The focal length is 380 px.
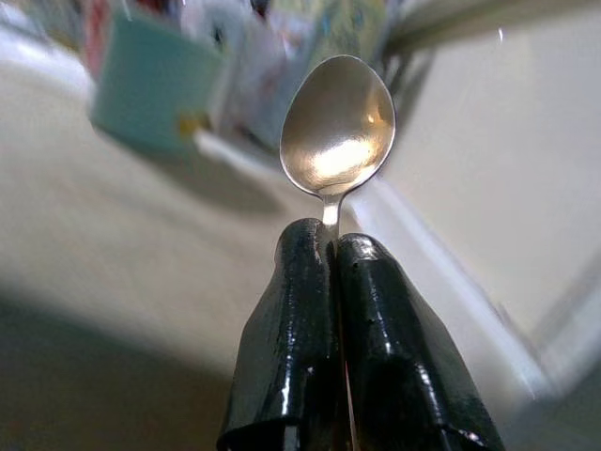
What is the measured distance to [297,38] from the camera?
0.403 metres

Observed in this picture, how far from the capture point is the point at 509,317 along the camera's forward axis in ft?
0.488

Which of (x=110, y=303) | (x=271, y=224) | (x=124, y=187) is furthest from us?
(x=271, y=224)

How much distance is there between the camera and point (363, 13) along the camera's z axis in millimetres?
383

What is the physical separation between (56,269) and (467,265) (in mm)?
176

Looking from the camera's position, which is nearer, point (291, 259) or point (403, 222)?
point (291, 259)

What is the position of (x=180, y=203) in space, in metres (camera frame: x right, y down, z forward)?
(-0.059, -0.009, 0.183)

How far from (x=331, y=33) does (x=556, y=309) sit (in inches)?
13.29

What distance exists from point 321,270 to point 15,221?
10.2 cm

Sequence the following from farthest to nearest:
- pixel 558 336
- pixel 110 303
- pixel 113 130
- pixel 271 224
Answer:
pixel 113 130, pixel 271 224, pixel 558 336, pixel 110 303

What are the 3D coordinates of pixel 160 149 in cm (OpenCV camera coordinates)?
(-9.3, -4.7, 24.7)

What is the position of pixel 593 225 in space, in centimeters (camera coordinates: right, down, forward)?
(10.5, 0.1, 13.5)

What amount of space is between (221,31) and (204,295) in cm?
31.5

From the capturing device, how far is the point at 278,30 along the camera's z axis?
17.08 inches

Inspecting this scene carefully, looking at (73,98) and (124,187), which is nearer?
(124,187)

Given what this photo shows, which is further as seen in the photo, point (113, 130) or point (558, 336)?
point (113, 130)

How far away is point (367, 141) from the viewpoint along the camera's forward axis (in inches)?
4.97

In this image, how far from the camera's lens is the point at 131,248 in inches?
5.07

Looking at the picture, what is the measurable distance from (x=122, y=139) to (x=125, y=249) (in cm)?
13.9

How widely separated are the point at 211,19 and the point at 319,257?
1.179 feet

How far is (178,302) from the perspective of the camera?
113 mm

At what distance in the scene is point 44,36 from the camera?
43.6cm

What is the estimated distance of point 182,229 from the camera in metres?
0.157
